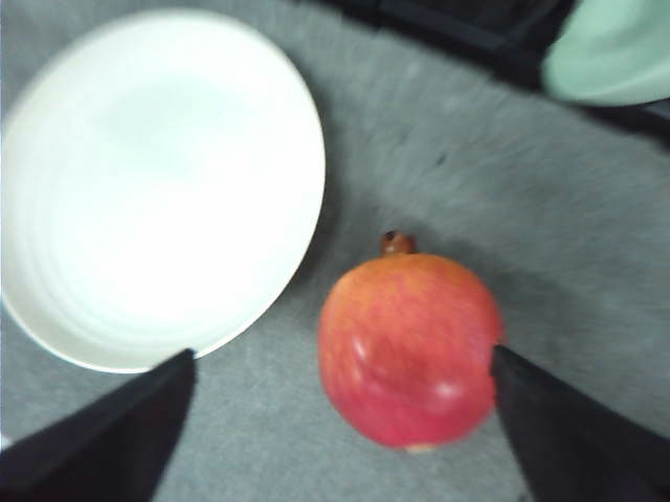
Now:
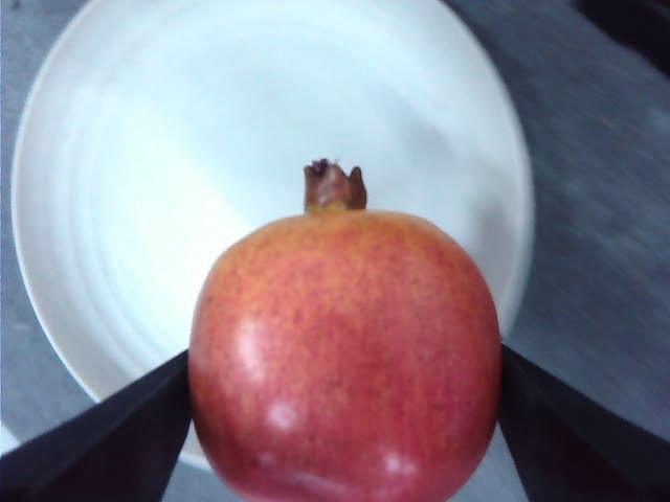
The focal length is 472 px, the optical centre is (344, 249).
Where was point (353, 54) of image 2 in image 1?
[203, 81]
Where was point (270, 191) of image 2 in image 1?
[163, 182]
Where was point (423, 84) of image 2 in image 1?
[250, 84]
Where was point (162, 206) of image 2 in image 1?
[89, 214]
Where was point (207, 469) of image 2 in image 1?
hidden
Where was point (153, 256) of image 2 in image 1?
[86, 251]
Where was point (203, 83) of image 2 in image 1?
[108, 126]
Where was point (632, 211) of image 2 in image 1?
[407, 124]
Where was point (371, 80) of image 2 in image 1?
[217, 92]
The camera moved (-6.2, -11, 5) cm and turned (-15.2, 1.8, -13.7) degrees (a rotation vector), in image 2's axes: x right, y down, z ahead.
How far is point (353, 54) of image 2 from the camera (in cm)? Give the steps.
In image 1: (203, 81)
Lens distortion: small
Without the rotation = (203, 81) rotated by (15.2, -1.8, 13.7) degrees = (231, -118)
Parallax in y = -118 − 54 = -172 px
Pixels from centre = -118 − 249 = -367 px
Depth = (focal length × move down − pixels from centre × move ahead) ÷ parallax = (472 × (-11) − (-367) × 5) ÷ (-172) = (-5192 − (-1835)) ÷ (-172) = -3357 ÷ (-172) = 19.5 cm
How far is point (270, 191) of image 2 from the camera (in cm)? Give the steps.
In image 1: (163, 182)
Lens distortion: small
Without the rotation = (163, 182) rotated by (15.2, -1.8, 13.7) degrees = (168, -4)
Parallax in y = -4 − 191 = -195 px
Pixels from centre = -4 − 249 = -253 px
Depth = (focal length × move down − pixels from centre × move ahead) ÷ parallax = (472 × (-11) − (-253) × 5) ÷ (-195) = (-5192 − (-1265)) ÷ (-195) = -3927 ÷ (-195) = 20.1 cm
